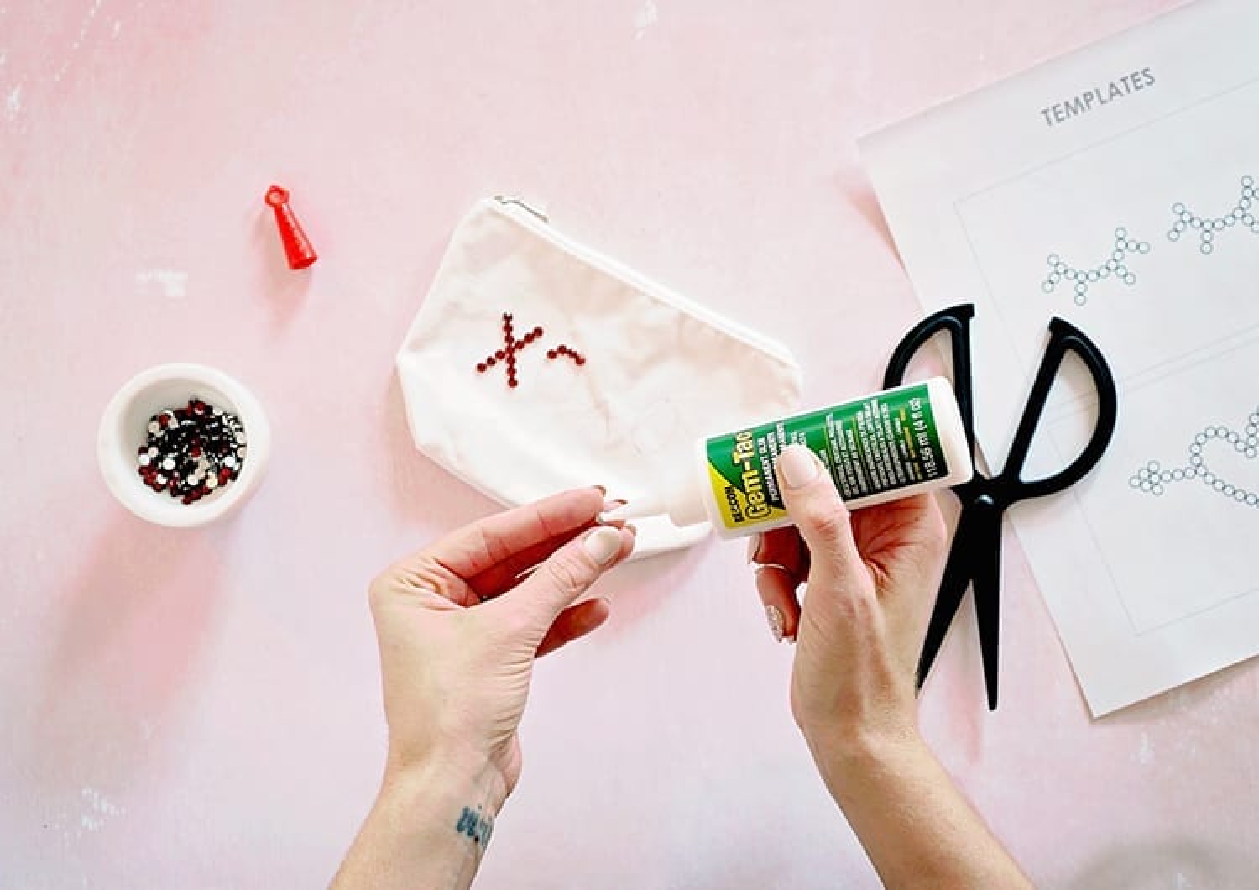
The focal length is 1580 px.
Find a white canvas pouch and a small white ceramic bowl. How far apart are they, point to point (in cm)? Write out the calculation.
White canvas pouch: pixel (576, 370), depth: about 72.4 cm
Small white ceramic bowl: pixel (135, 434), depth: about 70.9 cm
Offset in the image plane: about 20.0 cm
Depth offset = 72.4 - 70.9 = 1.5 cm
Total distance = sqrt(offset in the image plane^2 + depth offset^2) = sqrt(20.0^2 + 1.5^2) = 20.1 cm
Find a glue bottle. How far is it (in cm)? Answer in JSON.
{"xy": [840, 442], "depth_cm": 57.6}
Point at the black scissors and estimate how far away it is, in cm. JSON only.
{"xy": [1008, 481], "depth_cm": 70.3}
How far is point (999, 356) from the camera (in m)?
0.718
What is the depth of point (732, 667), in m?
0.721
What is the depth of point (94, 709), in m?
0.746
